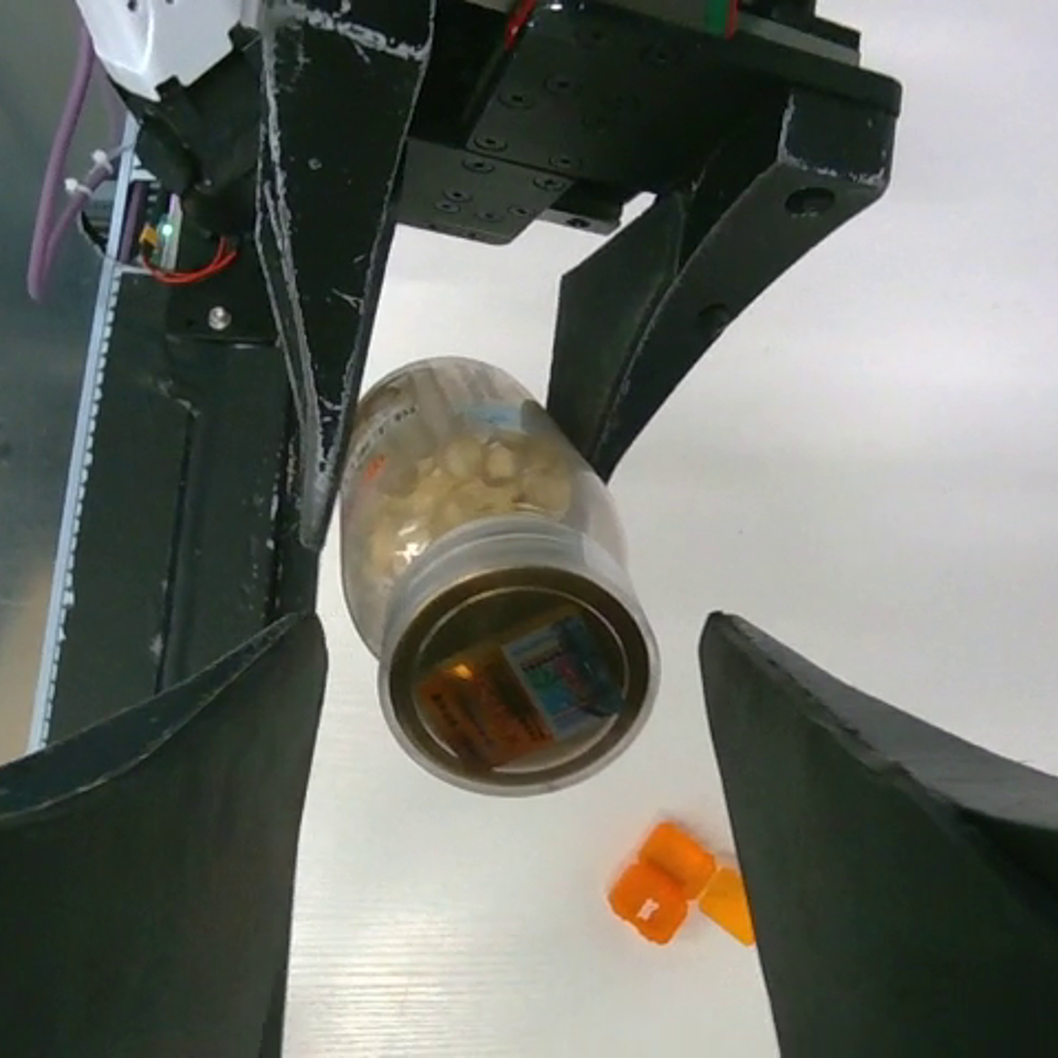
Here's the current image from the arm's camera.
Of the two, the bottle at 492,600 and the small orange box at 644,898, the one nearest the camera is the bottle.
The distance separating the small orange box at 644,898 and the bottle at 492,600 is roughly 42.2 centimetres.
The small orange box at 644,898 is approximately 4.1 centimetres in width.
